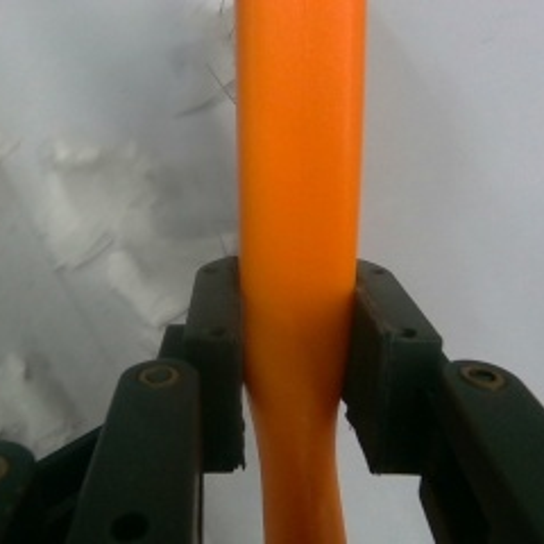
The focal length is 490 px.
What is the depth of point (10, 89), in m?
0.18
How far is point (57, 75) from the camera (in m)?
0.18
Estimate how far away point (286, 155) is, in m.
0.08
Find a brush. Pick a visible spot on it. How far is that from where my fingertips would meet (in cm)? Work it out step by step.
Where the fingertips would meet: pixel (284, 309), depth ~ 11.2 cm
Brush: pixel (300, 171), depth ~ 8.3 cm
Ahead = object depth - fingertip depth = 8.3 - 11.2 = -2.9 cm
Right of the fingertips ~ 0.0 cm
Down from the fingertips ~ -2.6 cm
Total distance = sqrt(ahead**2 + right**2 + down**2) = sqrt((-2.9)**2 + 0.0**2 + (-2.6)**2) = 3.9 cm
